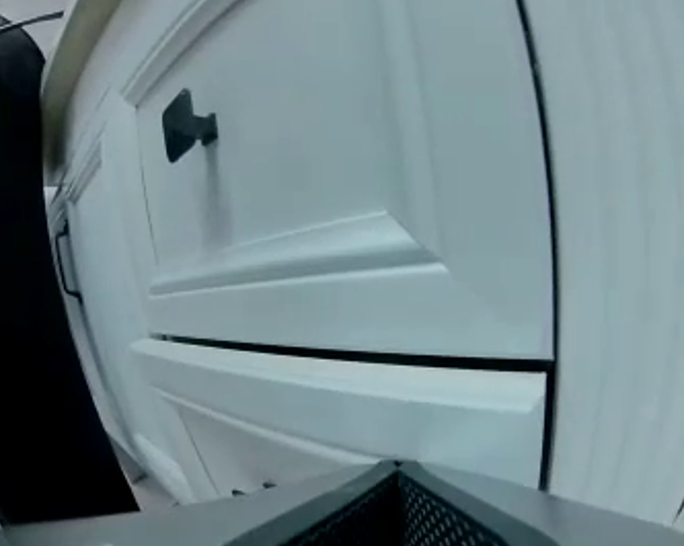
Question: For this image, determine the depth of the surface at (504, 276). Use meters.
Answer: Its depth is about 0.085 meters.

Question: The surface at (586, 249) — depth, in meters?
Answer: Close to 0.070 meters.

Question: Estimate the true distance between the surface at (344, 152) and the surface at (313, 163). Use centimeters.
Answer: That's roughly 1.6 centimeters.

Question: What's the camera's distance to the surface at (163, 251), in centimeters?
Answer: Roughly 22.1 centimeters.

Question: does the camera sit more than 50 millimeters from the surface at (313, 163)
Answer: yes

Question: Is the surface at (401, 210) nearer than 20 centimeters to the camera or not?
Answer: yes

